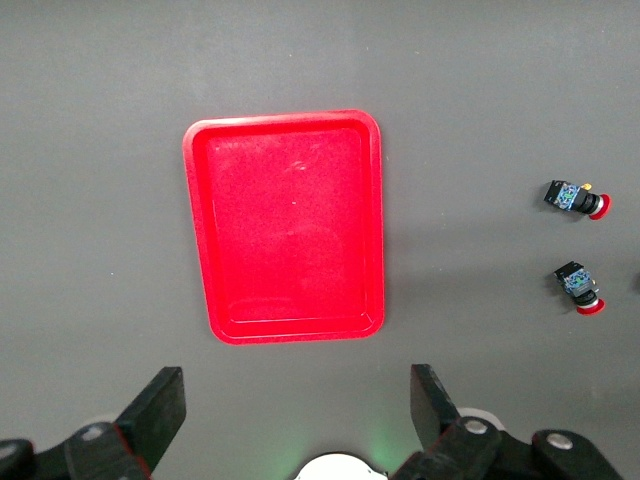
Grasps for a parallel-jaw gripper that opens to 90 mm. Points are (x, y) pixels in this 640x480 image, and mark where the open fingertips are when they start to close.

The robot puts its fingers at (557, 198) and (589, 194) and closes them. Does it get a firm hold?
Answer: No

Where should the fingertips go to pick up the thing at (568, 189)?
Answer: [[565, 216], [582, 180]]

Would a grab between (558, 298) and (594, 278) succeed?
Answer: Yes

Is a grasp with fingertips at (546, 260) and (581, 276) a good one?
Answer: No

